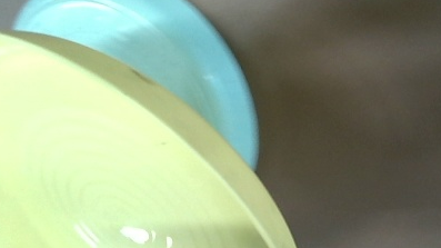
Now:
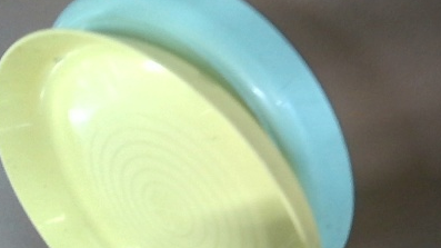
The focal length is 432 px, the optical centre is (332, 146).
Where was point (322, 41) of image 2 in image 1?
[240, 42]
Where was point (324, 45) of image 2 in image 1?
[241, 45]
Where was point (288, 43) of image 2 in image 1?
[216, 40]
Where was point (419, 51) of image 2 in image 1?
[300, 59]
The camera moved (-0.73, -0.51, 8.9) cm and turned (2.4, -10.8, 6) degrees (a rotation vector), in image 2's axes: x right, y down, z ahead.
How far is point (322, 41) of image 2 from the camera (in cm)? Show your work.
In image 1: (240, 42)
Lens distortion: small
Without the rotation = (240, 42) rotated by (-2.4, 10.8, -6) degrees = (314, 69)
Disparity in y = 69 - 41 = 28 px
Pixels from centre = 69 - 146 = -77 px
Depth = (focal length * move down - pixels from centre * move ahead) / disparity = (432 * (-0.51) - (-77) * 8.9) / 28 = (-220.32 - (-685.3)) / 28 = 464.98 / 28 = 16.6 cm
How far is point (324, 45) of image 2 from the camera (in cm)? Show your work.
In image 1: (241, 45)
Lens distortion: small
Without the rotation = (241, 45) rotated by (-2.4, 10.8, -6) degrees = (315, 72)
Disparity in y = 72 - 45 = 27 px
Pixels from centre = 72 - 146 = -74 px
Depth = (focal length * move down - pixels from centre * move ahead) / disparity = (432 * (-0.51) - (-74) * 8.9) / 27 = (-220.32 - (-658.6)) / 27 = 438.28 / 27 = 16.2 cm
